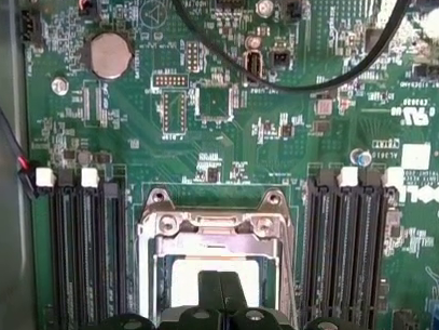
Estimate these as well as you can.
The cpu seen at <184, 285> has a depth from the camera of 8 inches.
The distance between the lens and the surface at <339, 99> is 8 inches.
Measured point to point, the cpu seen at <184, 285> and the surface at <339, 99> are 5 inches apart.
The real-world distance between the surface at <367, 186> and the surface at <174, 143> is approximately 4 inches.
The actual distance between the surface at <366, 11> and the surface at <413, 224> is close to 4 inches.
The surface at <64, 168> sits 7 inches from the camera.
